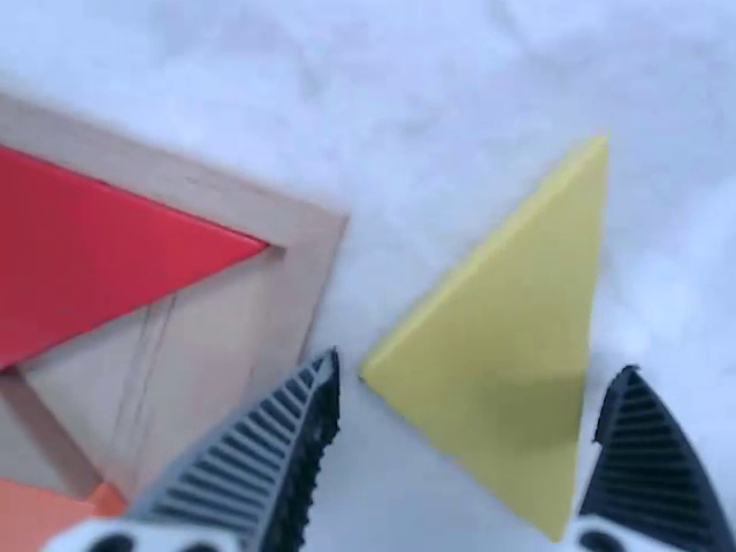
Q: At what distance from the camera does the triangle near 507,345 appear?
A: 4.5 inches
Q: Estimate the real-world distance between the triangle near 507,345 and the tray near 306,236.
A: 2.0 inches
Q: Does the tray near 306,236 lie beyond 7 inches of the camera? Yes or no?
A: No
Q: So how far away from us is the surface at 225,408 in this picture?
A: 4.8 inches
Q: Given 6 inches, is the surface at 690,327 nearer the camera than that? Yes or no?
A: Yes
